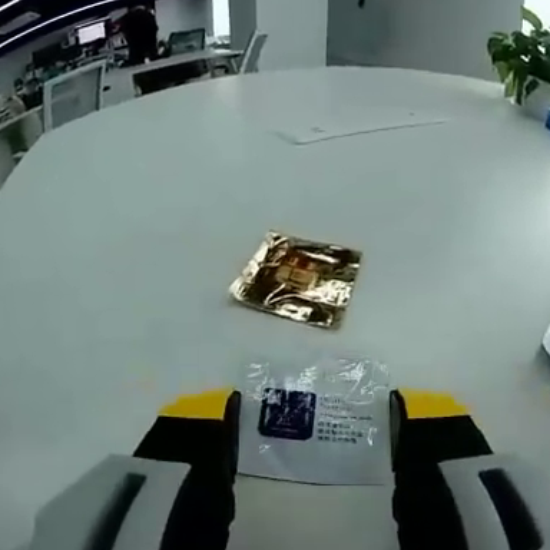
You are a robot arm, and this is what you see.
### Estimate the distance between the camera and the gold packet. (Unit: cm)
17.5 cm

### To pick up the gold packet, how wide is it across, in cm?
6.5 cm

